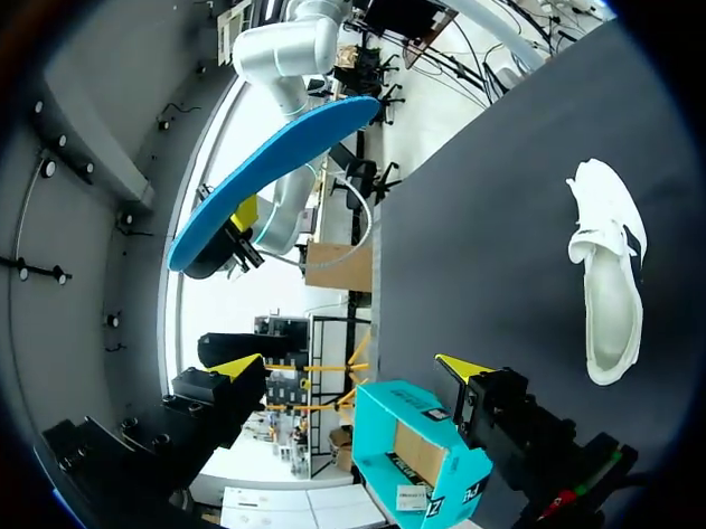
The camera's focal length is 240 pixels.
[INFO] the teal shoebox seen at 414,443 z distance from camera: 0.5 m
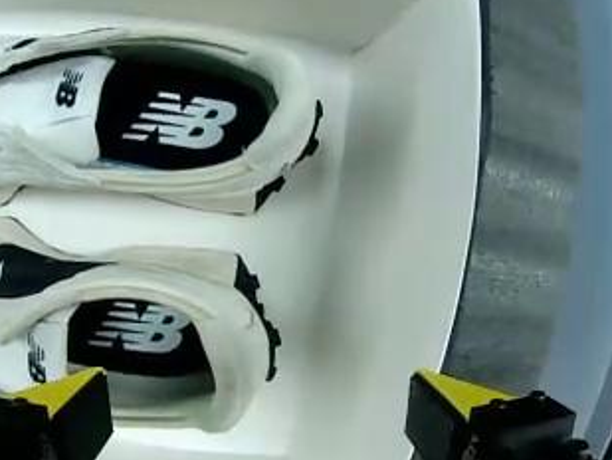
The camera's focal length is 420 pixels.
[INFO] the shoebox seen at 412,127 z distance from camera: 0.2 m
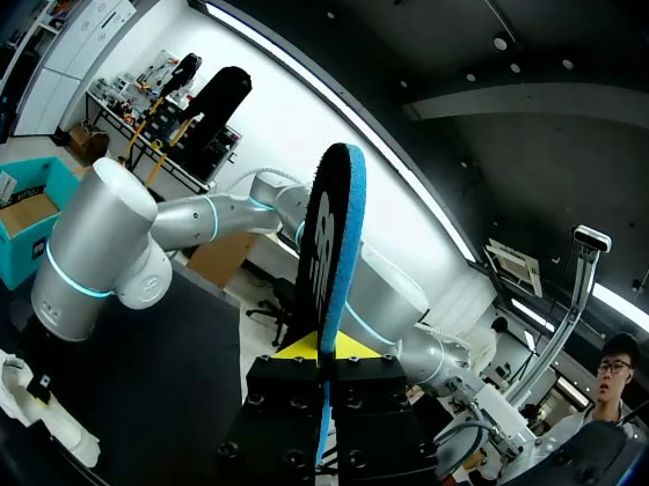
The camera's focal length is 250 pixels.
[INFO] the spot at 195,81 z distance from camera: 2.4 m
